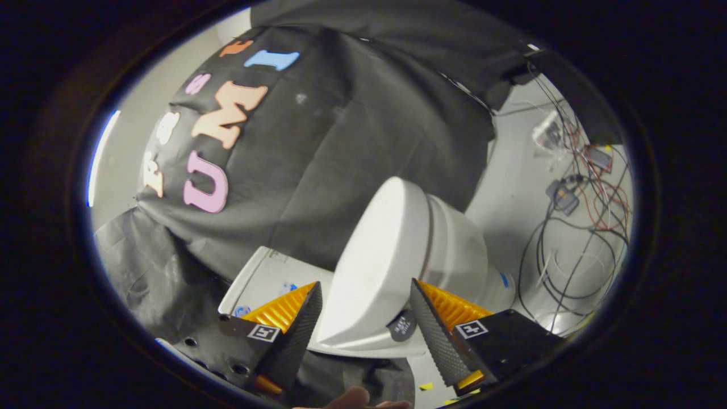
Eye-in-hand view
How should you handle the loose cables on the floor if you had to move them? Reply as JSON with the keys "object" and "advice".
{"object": "loose cables", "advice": "Lift them gently without yanking, so they don't snag or pull out of whatever they are connected to."}

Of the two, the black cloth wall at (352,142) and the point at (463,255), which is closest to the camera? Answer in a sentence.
The point at (463,255) is closest.

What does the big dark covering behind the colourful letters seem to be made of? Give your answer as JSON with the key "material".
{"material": "fabric"}

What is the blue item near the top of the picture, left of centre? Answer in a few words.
A letter I

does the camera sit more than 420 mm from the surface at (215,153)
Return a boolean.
true

